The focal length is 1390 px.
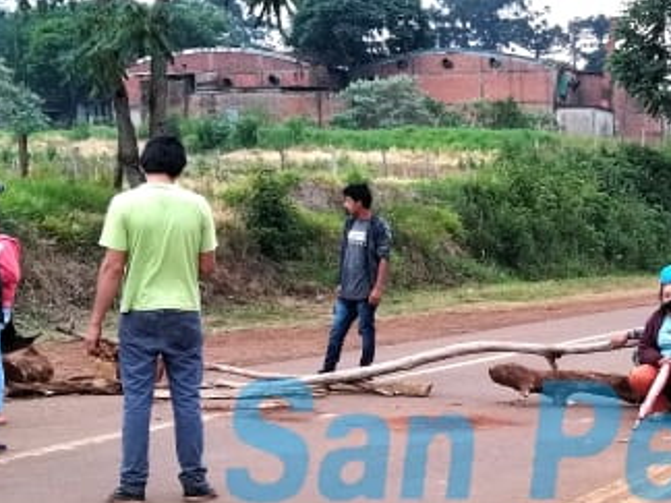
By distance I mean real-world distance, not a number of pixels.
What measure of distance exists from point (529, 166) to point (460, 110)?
30.4 m

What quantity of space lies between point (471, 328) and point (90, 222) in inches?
250

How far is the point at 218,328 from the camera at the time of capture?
20.0m

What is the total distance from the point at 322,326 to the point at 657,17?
2072cm

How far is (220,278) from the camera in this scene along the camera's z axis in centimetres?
2328

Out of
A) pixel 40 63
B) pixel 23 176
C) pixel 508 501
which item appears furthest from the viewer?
pixel 40 63

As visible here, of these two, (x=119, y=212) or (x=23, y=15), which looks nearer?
(x=119, y=212)

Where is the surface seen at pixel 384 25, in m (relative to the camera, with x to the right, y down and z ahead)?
(2.79, -12.44, 77.30)

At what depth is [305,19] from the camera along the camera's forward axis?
7688 centimetres

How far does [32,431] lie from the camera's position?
10.0 meters

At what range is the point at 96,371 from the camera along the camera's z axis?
13.5 m

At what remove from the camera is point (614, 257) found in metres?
34.8

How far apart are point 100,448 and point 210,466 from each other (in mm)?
982

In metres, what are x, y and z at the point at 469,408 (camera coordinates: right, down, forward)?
(1.07, 1.25, 10.98)

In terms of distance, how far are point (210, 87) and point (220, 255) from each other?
165 feet

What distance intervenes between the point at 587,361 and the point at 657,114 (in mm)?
24511

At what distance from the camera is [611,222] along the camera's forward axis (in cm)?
3530

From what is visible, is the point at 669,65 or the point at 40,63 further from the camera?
the point at 669,65

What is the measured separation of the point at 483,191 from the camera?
31.4 m

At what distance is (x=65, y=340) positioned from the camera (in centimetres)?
1760

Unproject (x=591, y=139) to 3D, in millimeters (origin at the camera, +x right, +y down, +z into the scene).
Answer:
(7663, -3360, 41078)

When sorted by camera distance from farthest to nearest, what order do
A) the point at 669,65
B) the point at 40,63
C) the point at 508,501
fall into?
the point at 669,65 > the point at 40,63 > the point at 508,501

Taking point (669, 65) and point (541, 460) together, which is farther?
point (669, 65)
